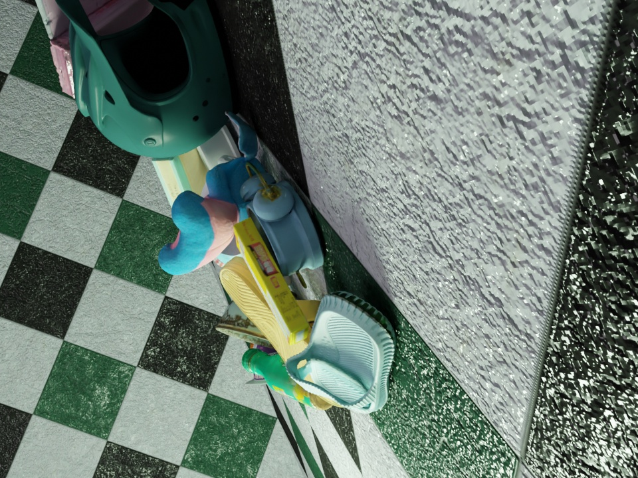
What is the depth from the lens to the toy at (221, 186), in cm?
80.8
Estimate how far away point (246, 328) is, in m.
0.972
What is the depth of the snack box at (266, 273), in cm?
74.2
